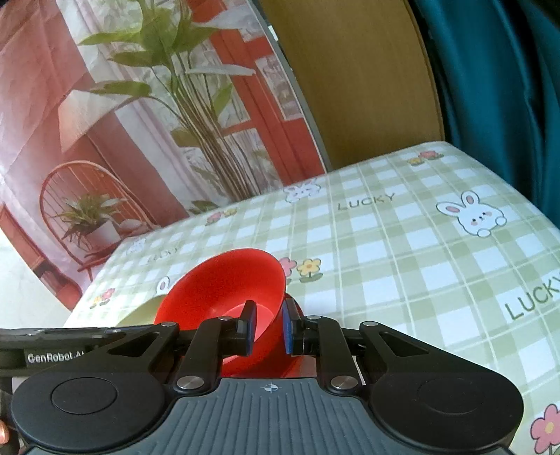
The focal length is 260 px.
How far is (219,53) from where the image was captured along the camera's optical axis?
423mm

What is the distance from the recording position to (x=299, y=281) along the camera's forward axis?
12.47 inches

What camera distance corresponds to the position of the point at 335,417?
0.045 meters

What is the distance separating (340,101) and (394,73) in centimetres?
13.8

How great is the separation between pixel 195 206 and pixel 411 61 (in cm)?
64.0

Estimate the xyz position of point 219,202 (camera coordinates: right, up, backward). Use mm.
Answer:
(-128, 112, -673)

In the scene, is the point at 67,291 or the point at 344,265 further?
the point at 67,291

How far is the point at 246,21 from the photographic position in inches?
14.74

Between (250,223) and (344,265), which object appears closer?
(344,265)

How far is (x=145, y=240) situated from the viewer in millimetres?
657

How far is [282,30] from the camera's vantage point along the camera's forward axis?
0.392 meters

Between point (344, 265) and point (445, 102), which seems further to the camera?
point (445, 102)

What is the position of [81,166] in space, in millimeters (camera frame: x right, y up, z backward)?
(-525, 223, -577)

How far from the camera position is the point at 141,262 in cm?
55.2

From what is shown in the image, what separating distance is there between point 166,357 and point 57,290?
1218mm

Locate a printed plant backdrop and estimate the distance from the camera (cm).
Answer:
(147, 105), 49.2 cm

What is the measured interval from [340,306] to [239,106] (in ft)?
1.476

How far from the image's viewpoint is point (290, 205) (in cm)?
47.8
